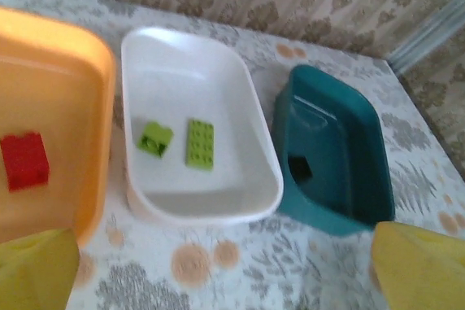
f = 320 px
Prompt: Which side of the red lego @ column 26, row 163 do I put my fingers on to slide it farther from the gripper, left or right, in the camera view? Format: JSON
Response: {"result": "right"}

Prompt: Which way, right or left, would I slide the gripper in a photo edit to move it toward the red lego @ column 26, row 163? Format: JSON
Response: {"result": "left"}

